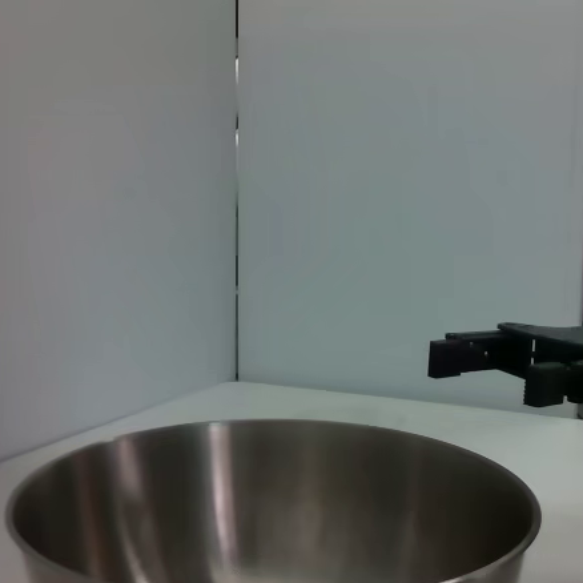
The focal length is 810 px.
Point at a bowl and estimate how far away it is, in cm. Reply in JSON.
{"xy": [269, 534], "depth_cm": 43.5}
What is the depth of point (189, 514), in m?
0.43
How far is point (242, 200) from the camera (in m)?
1.00
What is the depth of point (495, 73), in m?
0.86
